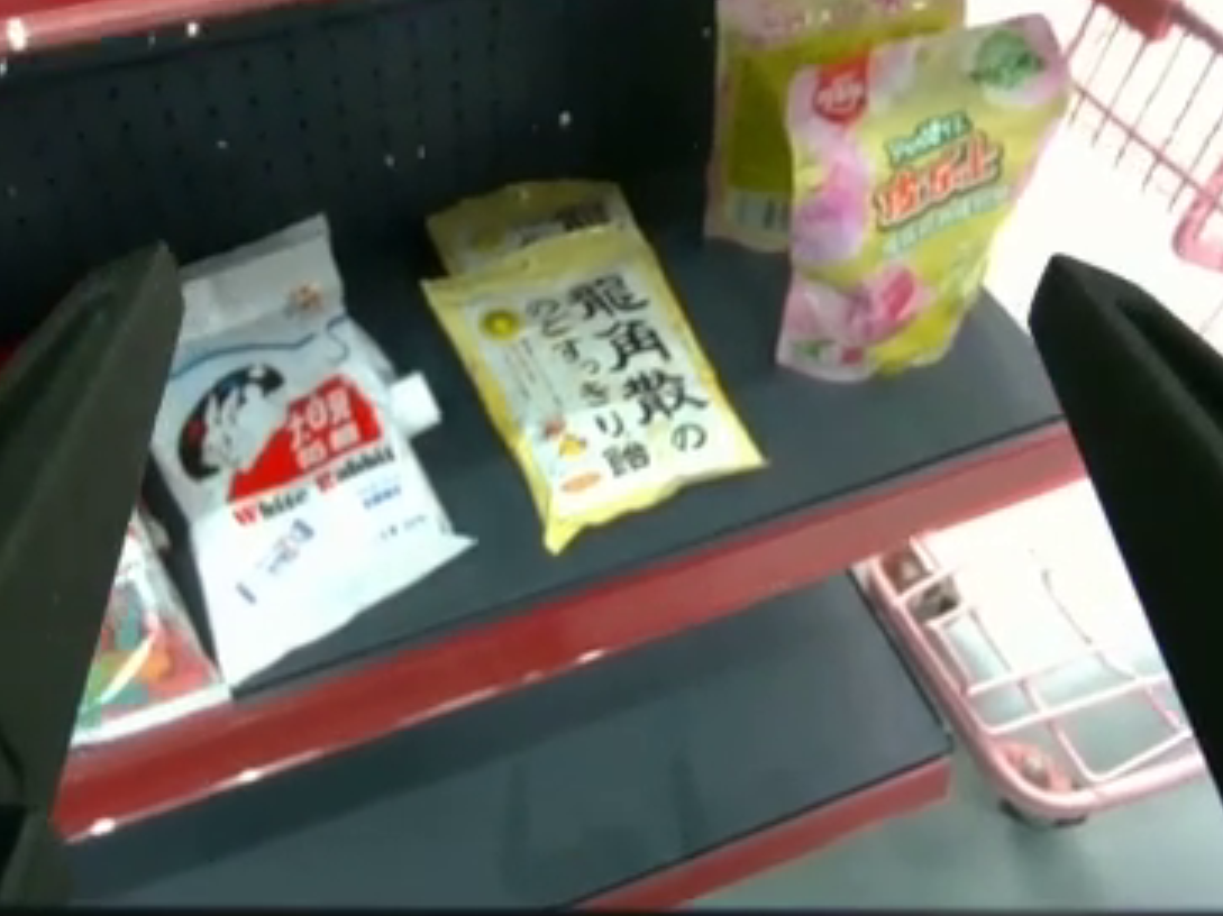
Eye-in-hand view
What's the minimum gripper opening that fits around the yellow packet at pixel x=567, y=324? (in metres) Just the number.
0.128
